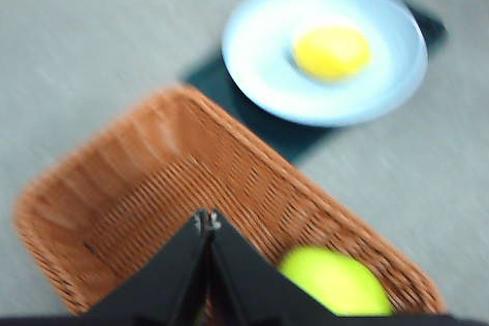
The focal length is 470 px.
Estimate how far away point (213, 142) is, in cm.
42.4
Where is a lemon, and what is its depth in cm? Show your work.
Location: (332, 53)
Endpoints: (294, 60), (368, 45)
Apparent size = √((368 - 294)² + (60 - 45)²) = 76 px
Real size ≈ 7.3 cm
Depth = focal length · real size / apparent size = 470 · 7.3 / 76 = 45.1 cm
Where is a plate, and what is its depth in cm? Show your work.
Location: (385, 79)
Endpoints: (226, 69), (420, 31)
Apparent size = √((420 - 226)² + (69 - 31)²) = 198 px
Real size ≈ 20.8 cm
Depth = focal length · real size / apparent size = 470 · 20.8 / 198 = 49.4 cm
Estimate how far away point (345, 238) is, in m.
0.347
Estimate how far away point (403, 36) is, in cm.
50.3
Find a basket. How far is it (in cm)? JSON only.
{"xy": [180, 162], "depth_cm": 45.9}
